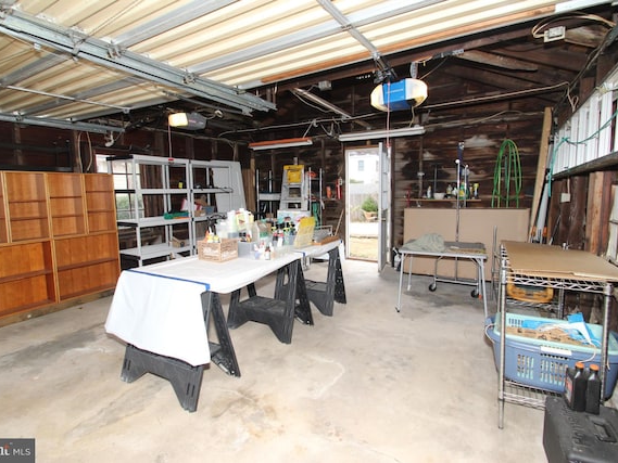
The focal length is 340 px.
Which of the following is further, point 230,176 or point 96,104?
point 230,176

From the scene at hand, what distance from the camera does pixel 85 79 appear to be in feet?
10.1

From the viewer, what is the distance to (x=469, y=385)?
2537mm

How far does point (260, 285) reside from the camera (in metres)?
5.19

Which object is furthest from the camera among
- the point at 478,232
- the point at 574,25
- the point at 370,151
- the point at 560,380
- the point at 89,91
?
the point at 370,151

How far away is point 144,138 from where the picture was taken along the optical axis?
5.82 m

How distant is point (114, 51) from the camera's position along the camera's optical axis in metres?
2.26

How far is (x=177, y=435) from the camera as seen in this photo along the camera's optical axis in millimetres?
2041

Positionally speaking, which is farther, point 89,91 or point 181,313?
point 89,91

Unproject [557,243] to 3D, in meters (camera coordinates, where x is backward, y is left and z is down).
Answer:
(-4.05, -2.96, 0.14)

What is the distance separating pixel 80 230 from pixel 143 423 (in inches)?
136

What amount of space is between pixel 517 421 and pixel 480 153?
175 inches

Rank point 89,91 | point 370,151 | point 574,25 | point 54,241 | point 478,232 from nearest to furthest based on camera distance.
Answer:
1. point 574,25
2. point 89,91
3. point 54,241
4. point 478,232
5. point 370,151

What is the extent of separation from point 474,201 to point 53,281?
6.14 meters

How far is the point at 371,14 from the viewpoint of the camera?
1968 millimetres

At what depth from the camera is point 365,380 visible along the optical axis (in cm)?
262

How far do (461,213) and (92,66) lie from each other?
4998 mm

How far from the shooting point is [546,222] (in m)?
4.71

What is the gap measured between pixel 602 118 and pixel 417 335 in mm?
2400

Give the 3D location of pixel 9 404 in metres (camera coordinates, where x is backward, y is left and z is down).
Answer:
(-2.35, 2.09, 1.21)

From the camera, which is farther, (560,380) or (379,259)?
(379,259)

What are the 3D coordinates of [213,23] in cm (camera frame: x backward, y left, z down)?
(-208, 59, -128)

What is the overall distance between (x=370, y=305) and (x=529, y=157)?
11.4 ft
